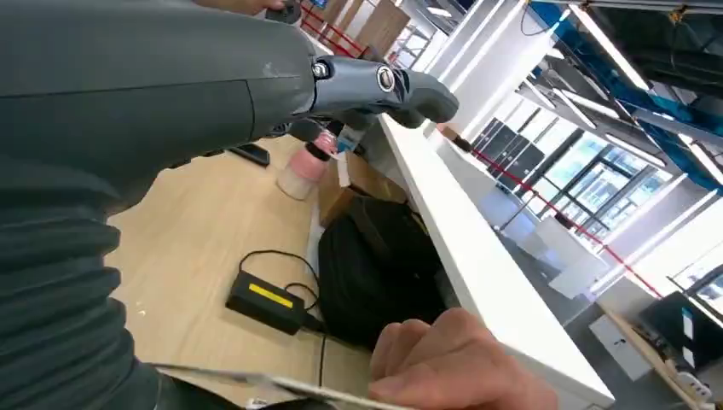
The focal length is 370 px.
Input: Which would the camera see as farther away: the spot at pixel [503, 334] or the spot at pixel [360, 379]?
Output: That's the spot at pixel [360, 379].
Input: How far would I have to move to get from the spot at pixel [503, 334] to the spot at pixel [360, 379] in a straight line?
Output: Roughly 291mm.
